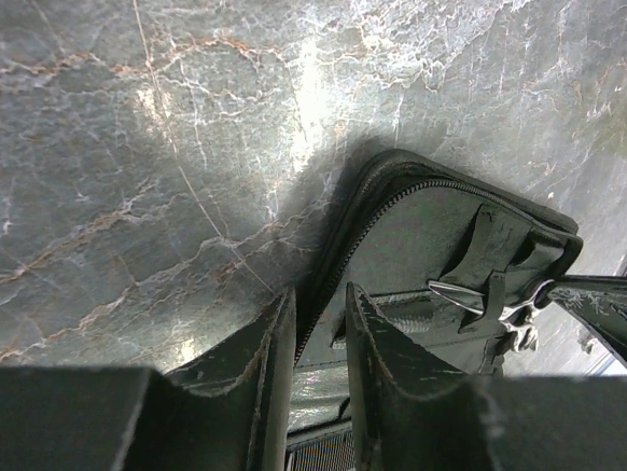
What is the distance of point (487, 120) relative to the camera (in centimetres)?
18.2

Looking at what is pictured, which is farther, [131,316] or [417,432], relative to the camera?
[131,316]

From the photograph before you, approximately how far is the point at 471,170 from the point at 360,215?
72 mm

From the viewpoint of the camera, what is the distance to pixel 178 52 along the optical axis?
0.316ft

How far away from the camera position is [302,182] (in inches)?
5.29

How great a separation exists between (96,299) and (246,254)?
0.043 metres

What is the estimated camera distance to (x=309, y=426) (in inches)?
7.12

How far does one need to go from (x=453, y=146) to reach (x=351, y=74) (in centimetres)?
6.7

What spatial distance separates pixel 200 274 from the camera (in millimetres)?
126

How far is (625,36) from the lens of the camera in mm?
230

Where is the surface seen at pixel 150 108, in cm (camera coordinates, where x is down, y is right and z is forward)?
(-2.9, -3.8, 9.8)

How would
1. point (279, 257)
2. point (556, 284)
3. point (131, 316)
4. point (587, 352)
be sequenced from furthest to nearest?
point (587, 352) > point (556, 284) > point (279, 257) > point (131, 316)

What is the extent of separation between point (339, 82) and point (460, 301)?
13.5 centimetres

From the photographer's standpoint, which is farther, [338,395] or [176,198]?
[338,395]

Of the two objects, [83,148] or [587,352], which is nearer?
[83,148]

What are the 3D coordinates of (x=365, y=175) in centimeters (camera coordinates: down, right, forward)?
(-2.1, 1.8, 14.8)

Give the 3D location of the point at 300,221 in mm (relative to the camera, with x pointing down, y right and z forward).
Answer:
(-5, -4, 141)

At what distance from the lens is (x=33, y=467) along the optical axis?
3.0cm

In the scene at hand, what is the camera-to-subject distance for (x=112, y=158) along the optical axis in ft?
0.320

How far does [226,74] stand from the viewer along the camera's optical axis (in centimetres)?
10.5

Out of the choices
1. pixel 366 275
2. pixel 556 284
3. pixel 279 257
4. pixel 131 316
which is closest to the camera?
pixel 131 316

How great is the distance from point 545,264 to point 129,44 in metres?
0.257

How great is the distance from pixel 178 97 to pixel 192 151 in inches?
0.54
